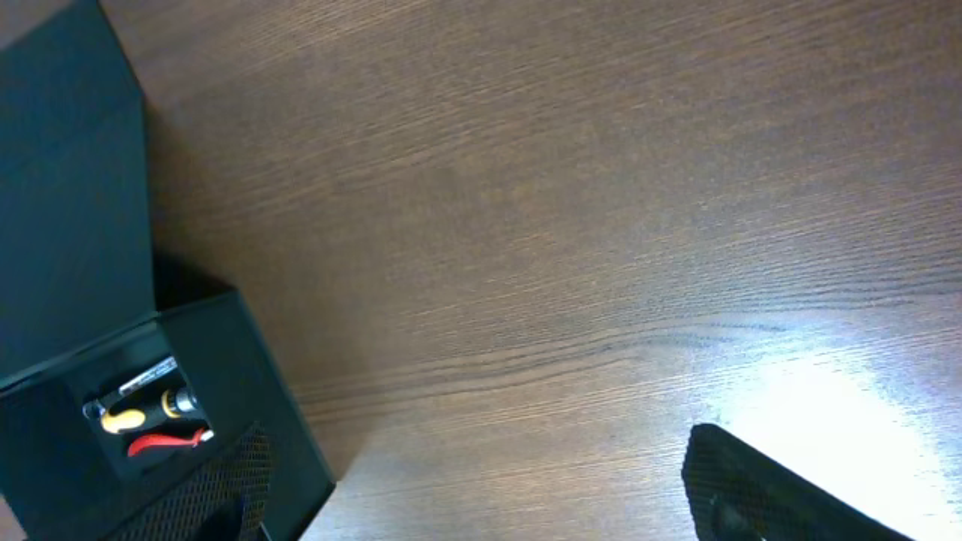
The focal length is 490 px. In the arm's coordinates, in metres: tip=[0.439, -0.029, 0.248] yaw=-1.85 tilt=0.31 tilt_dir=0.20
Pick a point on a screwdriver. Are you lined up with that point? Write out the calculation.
Screwdriver: pixel (175, 404)
Where the gripper would land: (531, 261)
Gap right in the image ≈ -0.281 m
Gap up in the image ≈ -0.120 m
Image right, in the arm's axes = (cos(yaw), sin(yaw)) = (cos(-1.85), sin(-1.85)) = (-0.276, -0.961)
Image up, in the arm's axes = (-sin(yaw), cos(yaw)) = (0.961, -0.276)
Move = gap right × image right + gap up × image up = -0.281 × (-0.276, -0.961) + (-0.120) × (0.961, -0.276) = (-0.038, 0.303) m
New position = tip + move = (0.439, -0.029) + (-0.038, 0.303) = (0.401, 0.274) m
Length of the move = √((-0.038)² + 0.303²) = 0.305 m
Lined up (within 0.02 m)? 0.305 ≥ 0.02, so no
